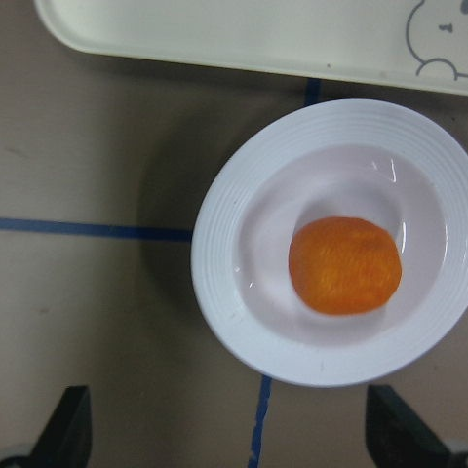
Would you say the white round plate @ [373, 161] is less than 0.17 m from the gripper's fingertips? Answer yes or no.
No
how much do we translate the arm in the plane perpendicular to the gripper's axis to target the orange @ [343, 258]
In metres, please. Just the number. Positive means right and down.
[0.091, -0.027]
Can you tell how far the orange @ [343, 258] is from the camera? In metres, please. Just the number.
0.302
